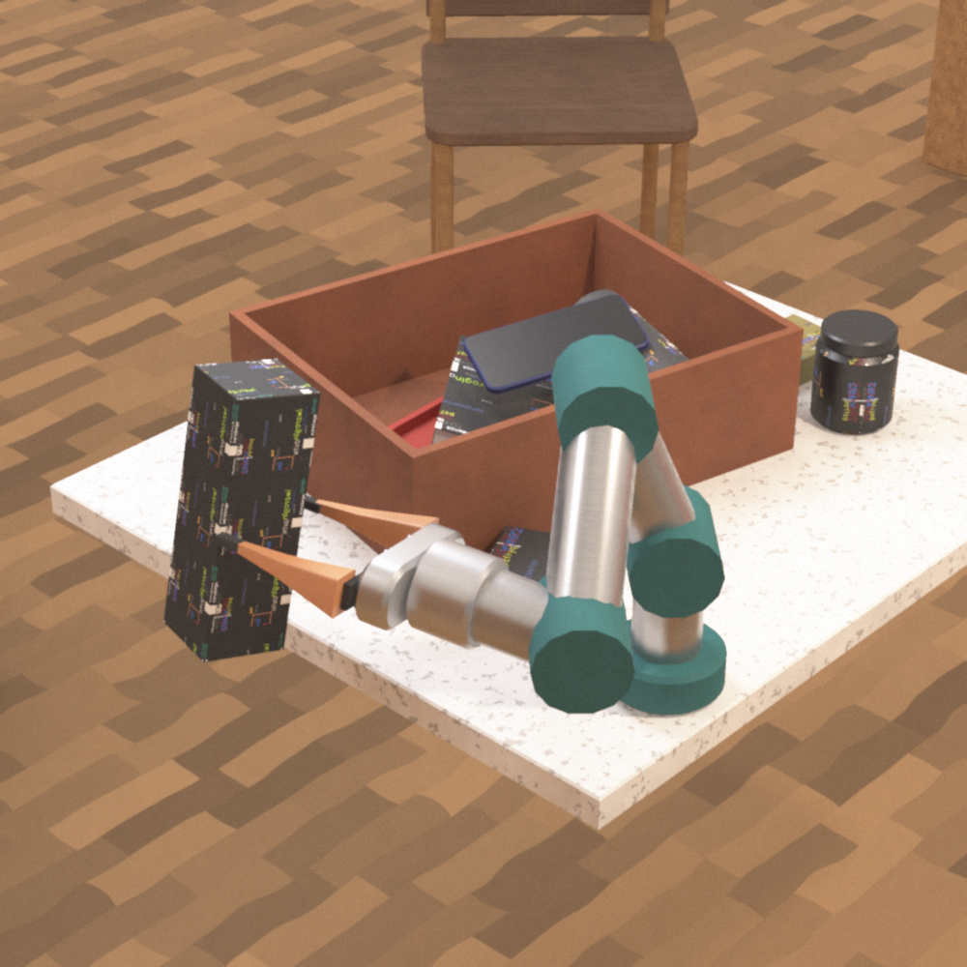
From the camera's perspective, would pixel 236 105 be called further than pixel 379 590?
Yes

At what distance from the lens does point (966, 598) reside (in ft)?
11.161

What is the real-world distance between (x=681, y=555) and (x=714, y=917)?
1.238m

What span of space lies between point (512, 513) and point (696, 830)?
1.140 m

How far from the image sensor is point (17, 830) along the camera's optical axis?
2.941m

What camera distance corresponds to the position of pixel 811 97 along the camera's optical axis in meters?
5.061

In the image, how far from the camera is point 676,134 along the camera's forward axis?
3.727m

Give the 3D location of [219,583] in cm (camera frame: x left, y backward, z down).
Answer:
(18.9, -167.1, 7.2)

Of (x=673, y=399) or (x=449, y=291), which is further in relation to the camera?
(x=449, y=291)

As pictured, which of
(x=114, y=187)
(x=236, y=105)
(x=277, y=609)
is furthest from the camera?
(x=236, y=105)

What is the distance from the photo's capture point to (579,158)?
4769 millimetres

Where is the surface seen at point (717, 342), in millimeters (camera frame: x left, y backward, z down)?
(-212, -2114, -127)

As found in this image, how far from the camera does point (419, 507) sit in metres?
1.853

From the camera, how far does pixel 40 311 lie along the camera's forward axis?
4.165 meters

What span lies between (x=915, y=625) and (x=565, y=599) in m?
1.858

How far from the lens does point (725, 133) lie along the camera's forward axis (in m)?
4.883

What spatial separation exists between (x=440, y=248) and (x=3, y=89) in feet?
5.418
